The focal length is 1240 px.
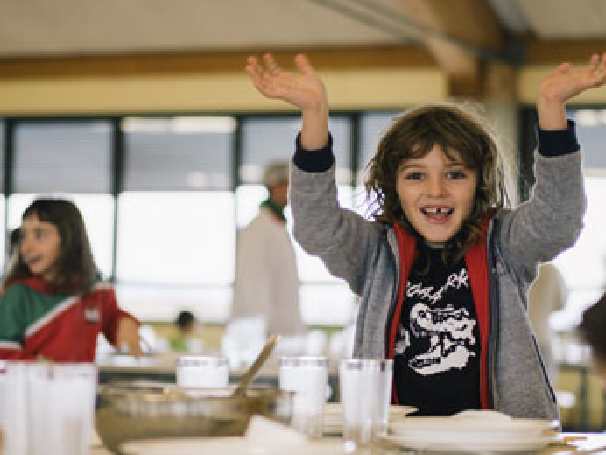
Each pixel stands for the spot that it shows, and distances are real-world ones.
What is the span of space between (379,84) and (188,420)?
8681 mm

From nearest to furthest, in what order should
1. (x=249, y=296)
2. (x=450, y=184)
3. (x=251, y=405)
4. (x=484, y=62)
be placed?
(x=251, y=405), (x=450, y=184), (x=249, y=296), (x=484, y=62)

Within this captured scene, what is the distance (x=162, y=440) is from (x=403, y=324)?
810 millimetres

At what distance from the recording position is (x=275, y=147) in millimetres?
10255

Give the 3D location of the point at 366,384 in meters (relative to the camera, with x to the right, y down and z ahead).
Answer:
(0.08, 0.20, 1.56)

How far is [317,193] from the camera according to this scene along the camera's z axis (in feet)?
6.91

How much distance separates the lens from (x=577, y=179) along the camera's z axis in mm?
2051

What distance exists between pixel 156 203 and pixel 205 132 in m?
0.74

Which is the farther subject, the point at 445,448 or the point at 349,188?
the point at 349,188

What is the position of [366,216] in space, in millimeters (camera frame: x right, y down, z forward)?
(121, -21, 2372)

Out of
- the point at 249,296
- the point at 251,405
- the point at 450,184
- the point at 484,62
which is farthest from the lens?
the point at 484,62

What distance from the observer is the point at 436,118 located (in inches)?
88.2

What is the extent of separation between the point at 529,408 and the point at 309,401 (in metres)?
0.56

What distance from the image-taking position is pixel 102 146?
34.9 ft

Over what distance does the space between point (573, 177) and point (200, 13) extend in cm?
801

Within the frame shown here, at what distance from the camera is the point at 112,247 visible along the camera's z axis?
34.4 feet

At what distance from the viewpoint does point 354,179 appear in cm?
998

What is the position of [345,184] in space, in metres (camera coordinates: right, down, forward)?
(0.34, -0.34, 10.03)

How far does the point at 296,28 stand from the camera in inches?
386

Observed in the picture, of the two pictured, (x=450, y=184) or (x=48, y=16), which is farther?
(x=48, y=16)

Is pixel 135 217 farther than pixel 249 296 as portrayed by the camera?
Yes

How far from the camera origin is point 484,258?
6.96 feet

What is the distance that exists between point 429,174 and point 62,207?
2286mm
